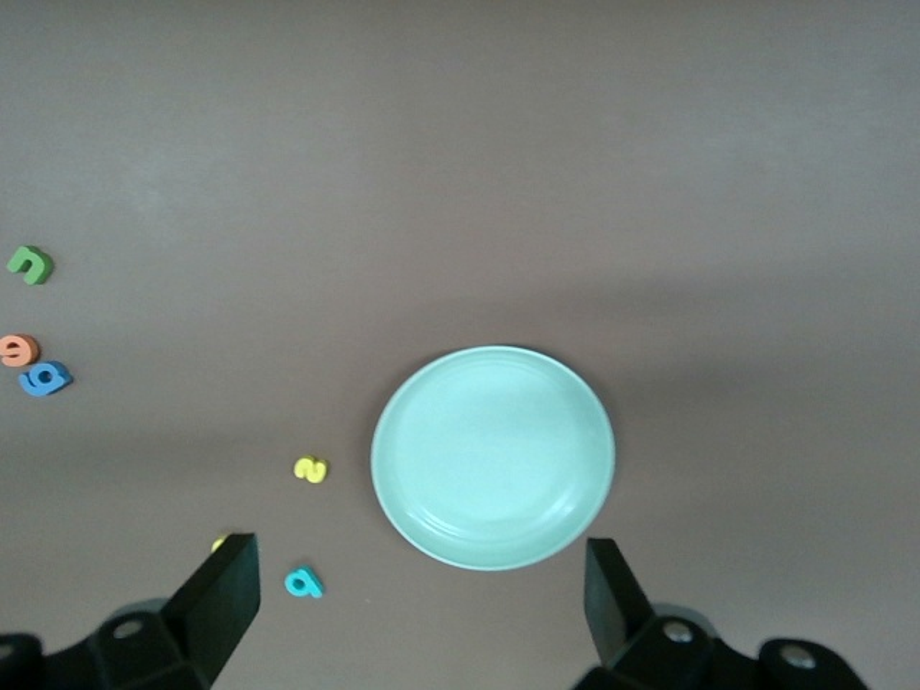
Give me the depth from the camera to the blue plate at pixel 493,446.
Approximately 475 mm.
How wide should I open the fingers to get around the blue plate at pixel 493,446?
It's about 199 mm across.
